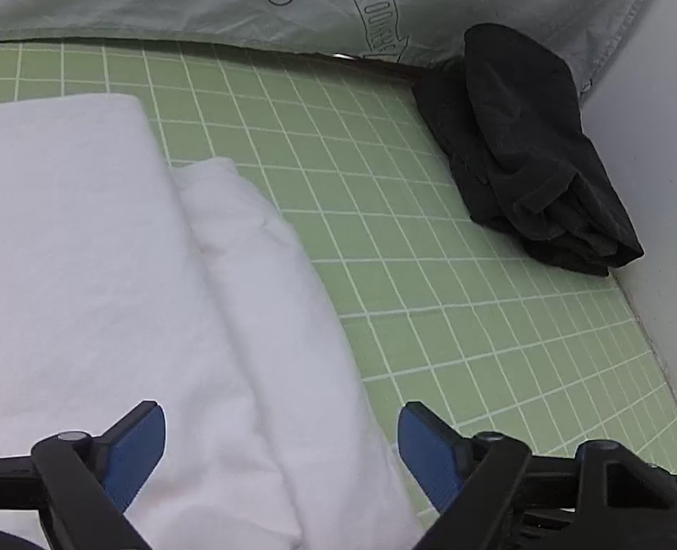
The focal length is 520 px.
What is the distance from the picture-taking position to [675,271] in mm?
563

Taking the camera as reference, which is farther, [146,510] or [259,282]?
[259,282]

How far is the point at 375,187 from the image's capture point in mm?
459

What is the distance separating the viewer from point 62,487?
0.240ft

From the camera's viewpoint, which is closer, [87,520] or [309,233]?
[87,520]

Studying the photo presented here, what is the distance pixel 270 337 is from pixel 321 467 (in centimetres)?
6.5

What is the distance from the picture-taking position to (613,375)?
1.597 feet

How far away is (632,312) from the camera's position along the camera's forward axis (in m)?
0.60

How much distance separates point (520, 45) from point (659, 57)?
214 mm

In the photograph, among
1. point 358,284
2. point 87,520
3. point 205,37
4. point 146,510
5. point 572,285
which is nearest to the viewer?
point 87,520

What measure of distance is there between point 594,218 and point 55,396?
49.2cm

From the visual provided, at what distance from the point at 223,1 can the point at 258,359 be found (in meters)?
0.35

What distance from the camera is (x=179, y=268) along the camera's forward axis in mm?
229

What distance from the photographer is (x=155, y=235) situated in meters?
0.23

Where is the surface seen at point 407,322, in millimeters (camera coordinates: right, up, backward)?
(50, -34, -375)

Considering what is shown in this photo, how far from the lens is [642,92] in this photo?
579 millimetres

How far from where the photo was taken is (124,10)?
390 millimetres

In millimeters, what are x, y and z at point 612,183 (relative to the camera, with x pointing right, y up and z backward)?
(373, 124, -634)

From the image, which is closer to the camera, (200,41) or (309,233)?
(309,233)

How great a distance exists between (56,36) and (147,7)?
8.5cm

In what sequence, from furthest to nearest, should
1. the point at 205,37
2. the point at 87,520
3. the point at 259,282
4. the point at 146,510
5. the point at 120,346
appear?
1. the point at 205,37
2. the point at 259,282
3. the point at 120,346
4. the point at 146,510
5. the point at 87,520

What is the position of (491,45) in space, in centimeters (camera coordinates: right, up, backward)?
(17.5, 25.4, -52.7)

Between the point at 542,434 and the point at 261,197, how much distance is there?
0.28 meters
